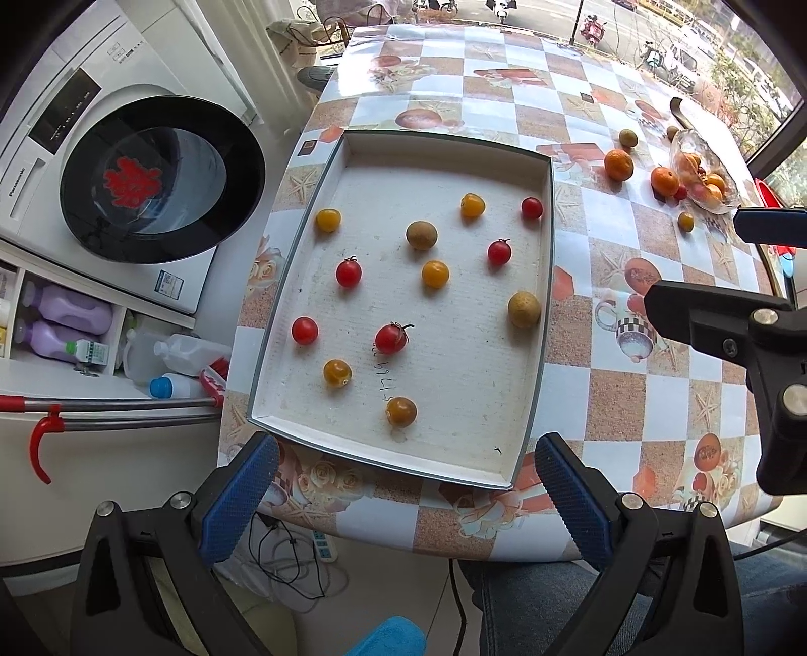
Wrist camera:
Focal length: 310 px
> If the camera pans steadily, which direction, right or left, makes the shallow white tray @ (548, 263) drop out of view soonest?
left
> Swinging the camera to the left, is the shallow white tray @ (548, 263) lost from view earlier or later than the middle of the current shot?
earlier
